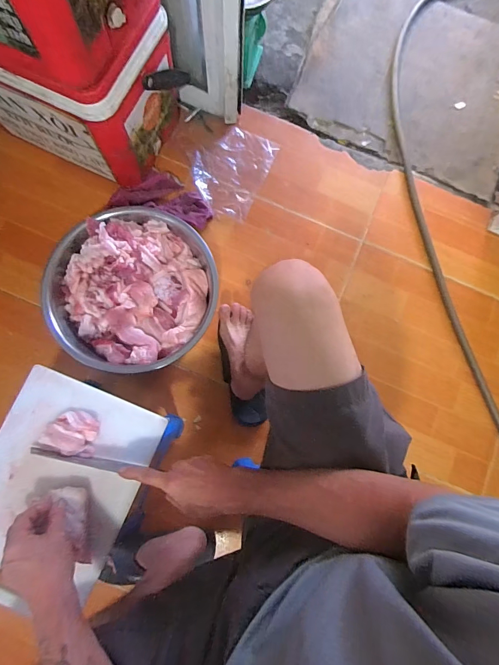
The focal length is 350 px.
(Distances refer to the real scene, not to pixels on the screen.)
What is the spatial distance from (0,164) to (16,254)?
0.729 ft

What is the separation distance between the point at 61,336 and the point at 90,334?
0.058 m

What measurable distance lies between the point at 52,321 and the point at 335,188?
77.8 centimetres

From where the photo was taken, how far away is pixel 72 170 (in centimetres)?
95.3

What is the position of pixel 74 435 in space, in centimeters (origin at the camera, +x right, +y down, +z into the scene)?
(-27.3, 16.0, 54.7)

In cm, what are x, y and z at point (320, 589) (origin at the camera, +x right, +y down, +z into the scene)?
(6.9, 24.9, 33.9)

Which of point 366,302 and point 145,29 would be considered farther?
point 366,302

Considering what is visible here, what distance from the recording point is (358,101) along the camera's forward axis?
101.5 cm

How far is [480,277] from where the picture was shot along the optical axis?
0.927 m

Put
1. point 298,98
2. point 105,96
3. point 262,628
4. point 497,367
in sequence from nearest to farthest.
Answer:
point 262,628 → point 105,96 → point 497,367 → point 298,98

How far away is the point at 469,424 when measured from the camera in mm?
868

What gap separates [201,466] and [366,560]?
0.242 metres

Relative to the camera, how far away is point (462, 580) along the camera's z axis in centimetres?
21.9

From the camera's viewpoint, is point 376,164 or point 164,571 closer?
point 164,571

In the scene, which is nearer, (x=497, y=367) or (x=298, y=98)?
(x=497, y=367)

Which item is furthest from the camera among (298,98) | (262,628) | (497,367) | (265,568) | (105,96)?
(298,98)

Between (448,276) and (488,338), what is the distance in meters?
0.189

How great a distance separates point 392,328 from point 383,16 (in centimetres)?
95.0

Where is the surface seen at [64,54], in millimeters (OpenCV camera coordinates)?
(-268, -402, 507)

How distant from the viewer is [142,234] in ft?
2.632

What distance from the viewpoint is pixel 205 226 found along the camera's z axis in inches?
35.25

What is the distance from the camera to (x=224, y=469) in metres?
0.473

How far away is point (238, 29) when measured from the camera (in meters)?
0.715
